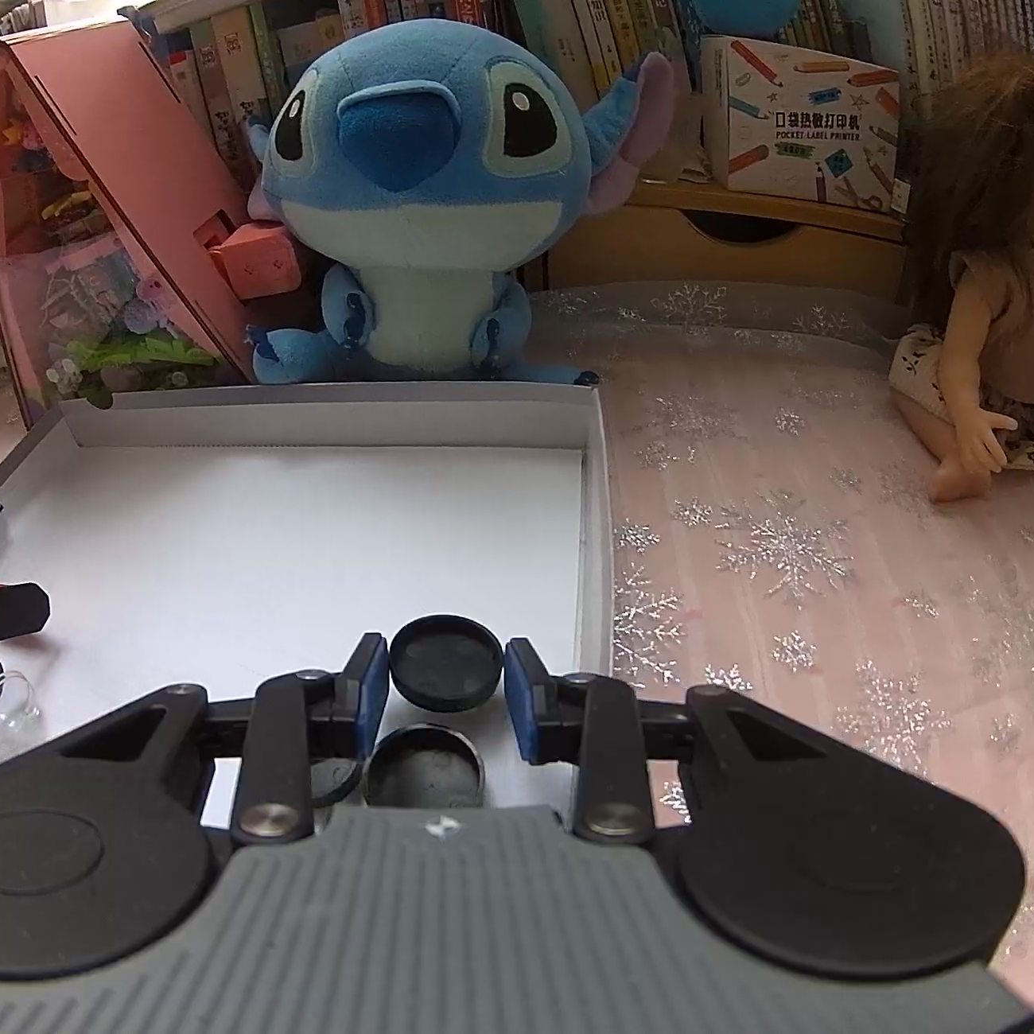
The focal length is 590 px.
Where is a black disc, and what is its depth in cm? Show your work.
Pixel: (445, 662)
Edges: (446, 615), (446, 712)
Size in pixels = 712 - 615 = 97 px
Real size ≈ 2.7 cm
Distance from the camera = focal length × real size / size in pixels = 590 × 2.7 / 97 = 16.4 cm
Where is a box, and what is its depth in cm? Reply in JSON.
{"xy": [794, 123], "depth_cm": 23.9}
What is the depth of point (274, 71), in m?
0.288
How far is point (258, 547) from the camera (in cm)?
23.3
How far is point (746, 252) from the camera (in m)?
0.289
